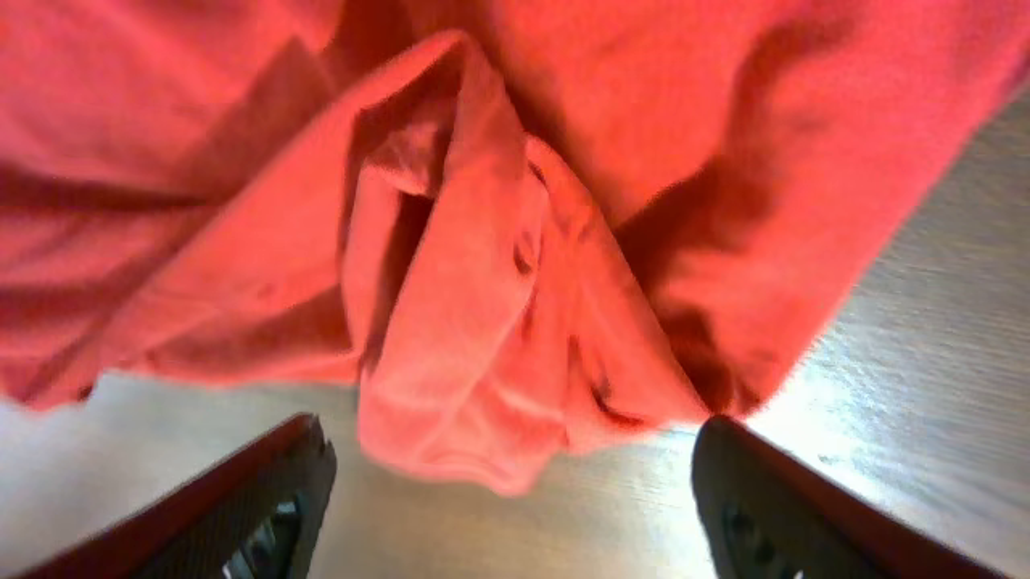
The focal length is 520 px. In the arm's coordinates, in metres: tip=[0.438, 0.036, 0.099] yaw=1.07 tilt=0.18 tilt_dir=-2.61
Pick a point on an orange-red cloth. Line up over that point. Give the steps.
Orange-red cloth: at (527, 211)
Spot straight below the gripper: (550, 313)
Gap right in the image ≈ -0.007 m
Gap up in the image ≈ 0.034 m
Image right, in the arm's axes = (cos(yaw), sin(yaw)) = (cos(1.07), sin(1.07)) = (0.480, 0.877)
Image up, in the arm's axes = (-sin(yaw), cos(yaw)) = (-0.877, 0.480)
Move = gap right · image right + gap up · image up = -0.007 · (0.480, 0.877) + 0.034 · (-0.877, 0.480) = (-0.033, 0.010) m
Target = tip + move = (0.438, 0.036) + (-0.033, 0.010) = (0.405, 0.046) m
Length of the move = √((-0.033)² + 0.010²) = 0.034 m
Already lined up (within 0.02 m)? 0.034 ≥ 0.02, so no
